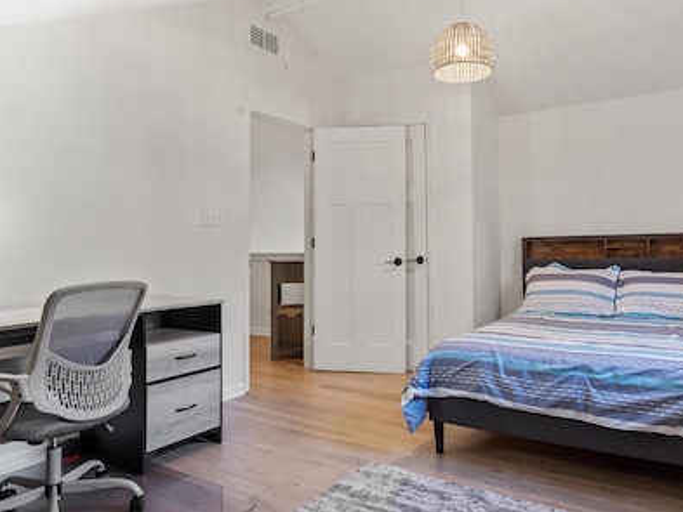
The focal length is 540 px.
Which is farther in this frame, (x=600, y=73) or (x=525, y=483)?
(x=600, y=73)

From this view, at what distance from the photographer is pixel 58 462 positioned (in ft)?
6.42

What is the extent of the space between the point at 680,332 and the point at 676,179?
1.68 meters

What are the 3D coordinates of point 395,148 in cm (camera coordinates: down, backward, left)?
(-88, -435, -44)

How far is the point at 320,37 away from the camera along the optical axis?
430 centimetres

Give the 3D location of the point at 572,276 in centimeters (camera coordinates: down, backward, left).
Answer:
(15, -396, -171)

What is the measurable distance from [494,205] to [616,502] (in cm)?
295

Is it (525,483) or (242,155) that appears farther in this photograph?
(242,155)

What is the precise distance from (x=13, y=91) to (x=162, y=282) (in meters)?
1.23

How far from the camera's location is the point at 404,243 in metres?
4.32

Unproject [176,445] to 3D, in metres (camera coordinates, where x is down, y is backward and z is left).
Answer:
(0.94, -2.78, 0.82)

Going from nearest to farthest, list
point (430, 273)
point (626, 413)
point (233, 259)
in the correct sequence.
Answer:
point (626, 413) < point (233, 259) < point (430, 273)

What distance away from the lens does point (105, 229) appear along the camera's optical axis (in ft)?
9.49

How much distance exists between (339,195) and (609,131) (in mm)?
2261

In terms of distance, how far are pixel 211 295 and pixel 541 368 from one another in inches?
80.8

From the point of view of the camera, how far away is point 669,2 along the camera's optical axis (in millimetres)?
3299

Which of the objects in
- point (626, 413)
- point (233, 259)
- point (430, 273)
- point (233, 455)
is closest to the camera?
point (626, 413)

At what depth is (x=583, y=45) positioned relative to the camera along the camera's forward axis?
3813 millimetres

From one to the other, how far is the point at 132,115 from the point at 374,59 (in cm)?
216

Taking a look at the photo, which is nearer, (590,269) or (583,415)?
(583,415)

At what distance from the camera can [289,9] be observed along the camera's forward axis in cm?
381

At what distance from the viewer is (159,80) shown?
125 inches

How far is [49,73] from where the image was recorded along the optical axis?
263 centimetres
